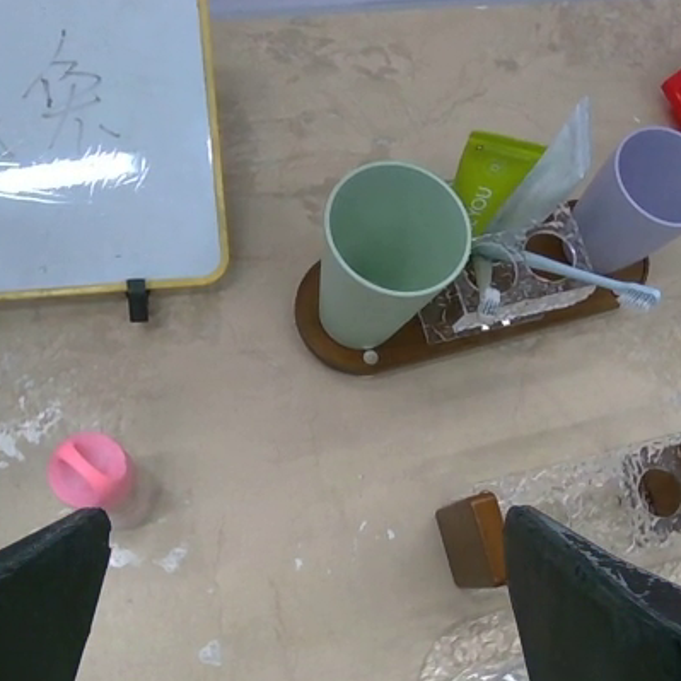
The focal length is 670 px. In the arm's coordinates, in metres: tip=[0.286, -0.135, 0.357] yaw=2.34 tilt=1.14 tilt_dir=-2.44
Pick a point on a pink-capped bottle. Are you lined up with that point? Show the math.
Pink-capped bottle: pixel (91, 473)
Where the gripper would land if lowered vertically: (251, 588)
Offset right in the image ≈ -0.089 m
Offset up in the image ≈ 0.050 m
Image right, in the arm's axes = (cos(yaw), sin(yaw)) = (cos(2.34), sin(2.34)) = (-0.696, 0.718)
Image up, in the arm's axes = (-sin(yaw), cos(yaw)) = (-0.718, -0.696)
Move = offset right × image right + offset up × image up = -0.089 × (-0.696, 0.718) + 0.050 × (-0.718, -0.696) = (0.026, -0.099) m
New position = tip + move = (0.286, -0.135) + (0.026, -0.099) = (0.312, -0.234) m
Distance to move = √(0.026² + (-0.099)²) = 0.102 m
Lined up (within 0.02 m)? 0.102 ≥ 0.02, so no
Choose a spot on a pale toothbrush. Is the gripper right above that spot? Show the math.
Pale toothbrush: pixel (564, 268)
Where the gripper would land if lowered vertically: (251, 588)
Offset right in the image ≈ 0.197 m
Offset up in the image ≈ 0.203 m
Image right, in the arm's axes = (cos(yaw), sin(yaw)) = (cos(2.34), sin(2.34)) = (-0.696, 0.718)
Image up, in the arm's axes = (-sin(yaw), cos(yaw)) = (-0.718, -0.696)
Move = offset right × image right + offset up × image up = 0.197 × (-0.696, 0.718) + 0.203 × (-0.718, -0.696) = (-0.283, 0.000) m
New position = tip + move = (0.286, -0.135) + (-0.283, 0.000) = (0.003, -0.135) m
Distance to move = √((-0.283)² + 0.000²) = 0.283 m
Lined up (within 0.02 m)? 0.283 ≥ 0.02, so no
